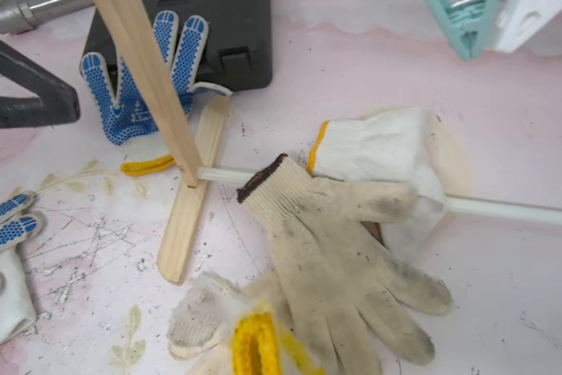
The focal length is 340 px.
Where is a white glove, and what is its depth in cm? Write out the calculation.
Location: (375, 148)
Opposite edges: (345, 119), (443, 216)
Size in pixels = sqrt((443 - 345)^2 + (216 - 119)^2) = 138 px
Real size: about 13.5 cm
Distance from the camera = focal length * real size / size in pixels = 340 * 13.5 / 138 = 33.3 cm
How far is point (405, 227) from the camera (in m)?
0.314
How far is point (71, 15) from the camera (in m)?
0.563
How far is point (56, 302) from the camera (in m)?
0.362
